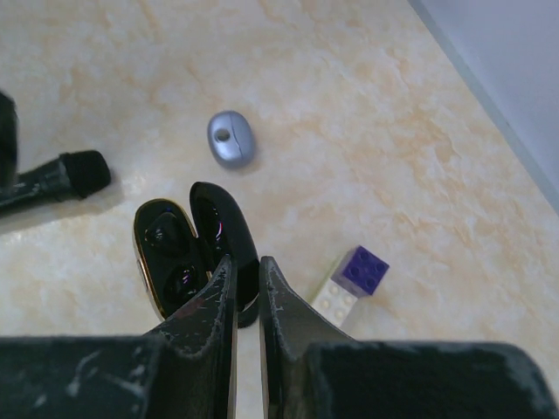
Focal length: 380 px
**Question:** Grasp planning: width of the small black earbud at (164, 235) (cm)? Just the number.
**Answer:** 1.8

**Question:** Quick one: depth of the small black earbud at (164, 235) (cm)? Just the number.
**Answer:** 14.7

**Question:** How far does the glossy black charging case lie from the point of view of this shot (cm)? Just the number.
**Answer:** 14.8

